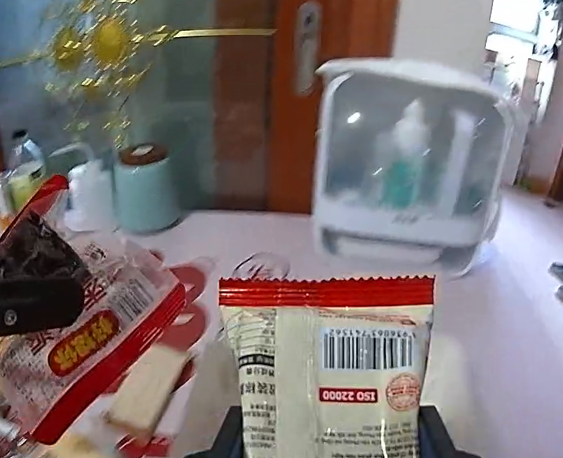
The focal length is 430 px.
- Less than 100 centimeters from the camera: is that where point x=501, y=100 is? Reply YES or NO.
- YES
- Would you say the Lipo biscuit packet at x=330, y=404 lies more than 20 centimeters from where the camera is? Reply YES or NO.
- NO
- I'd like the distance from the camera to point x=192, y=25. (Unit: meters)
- Around 0.657 meters
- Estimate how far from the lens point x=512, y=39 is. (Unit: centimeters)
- Around 264.5 centimeters
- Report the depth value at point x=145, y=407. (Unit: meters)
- Around 0.386 meters
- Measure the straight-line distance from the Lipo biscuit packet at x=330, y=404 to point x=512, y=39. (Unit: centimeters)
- Around 338.7 centimeters
